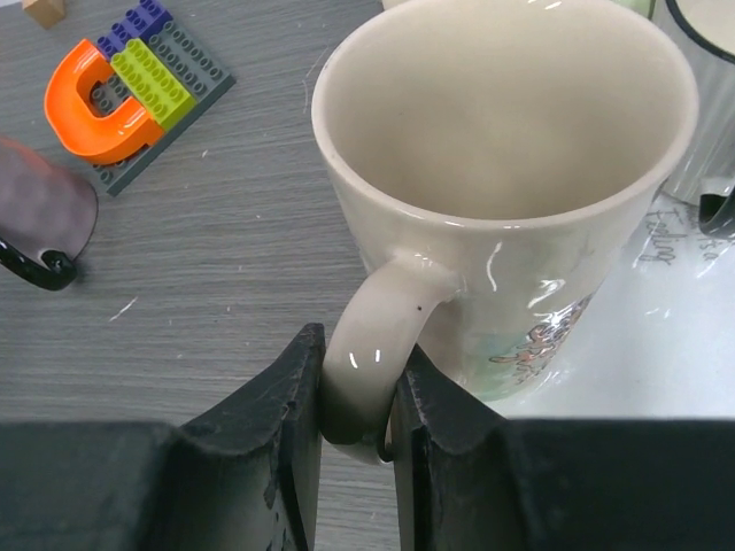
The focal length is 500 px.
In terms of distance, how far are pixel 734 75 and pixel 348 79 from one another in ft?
0.406

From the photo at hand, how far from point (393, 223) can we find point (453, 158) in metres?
0.075

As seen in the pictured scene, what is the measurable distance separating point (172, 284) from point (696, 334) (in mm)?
295

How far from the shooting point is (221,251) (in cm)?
32.2

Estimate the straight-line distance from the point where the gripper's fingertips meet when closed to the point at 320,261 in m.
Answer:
0.152

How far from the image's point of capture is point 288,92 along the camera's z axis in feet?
1.148

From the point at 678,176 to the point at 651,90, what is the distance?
122 mm

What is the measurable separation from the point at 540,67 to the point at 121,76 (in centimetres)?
35.4

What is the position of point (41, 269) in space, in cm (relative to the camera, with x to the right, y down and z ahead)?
(-20.9, -0.4, 31.6)

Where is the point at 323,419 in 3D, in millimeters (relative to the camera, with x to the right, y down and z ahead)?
(-10, 33, 114)

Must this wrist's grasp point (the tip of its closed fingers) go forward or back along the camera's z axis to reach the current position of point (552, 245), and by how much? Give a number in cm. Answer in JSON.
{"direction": "back", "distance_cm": 4.8}

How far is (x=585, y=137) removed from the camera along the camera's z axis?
0.147 meters

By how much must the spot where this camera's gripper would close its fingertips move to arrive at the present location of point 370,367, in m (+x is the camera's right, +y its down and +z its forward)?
(0.004, 0.000, -0.043)

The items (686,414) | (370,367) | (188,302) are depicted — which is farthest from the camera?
(188,302)

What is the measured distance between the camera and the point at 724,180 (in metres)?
0.197

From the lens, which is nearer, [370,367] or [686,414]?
[370,367]

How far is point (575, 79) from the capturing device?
0.456ft

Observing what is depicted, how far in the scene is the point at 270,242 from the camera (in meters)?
0.312

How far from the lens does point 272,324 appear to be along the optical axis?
0.293 m

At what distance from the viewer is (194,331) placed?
0.309 metres

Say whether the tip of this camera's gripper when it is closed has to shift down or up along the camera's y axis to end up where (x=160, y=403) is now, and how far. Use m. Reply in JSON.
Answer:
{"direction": "down", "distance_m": 0.058}

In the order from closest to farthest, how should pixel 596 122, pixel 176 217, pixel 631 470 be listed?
pixel 631 470
pixel 596 122
pixel 176 217

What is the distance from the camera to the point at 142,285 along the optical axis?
33.4cm

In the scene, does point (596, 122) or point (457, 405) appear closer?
point (457, 405)

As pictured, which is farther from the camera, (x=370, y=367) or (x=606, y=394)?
(x=606, y=394)

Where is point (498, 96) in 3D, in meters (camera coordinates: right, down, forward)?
(0.041, -0.055, 0.154)

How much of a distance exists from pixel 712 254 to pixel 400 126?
0.552 ft
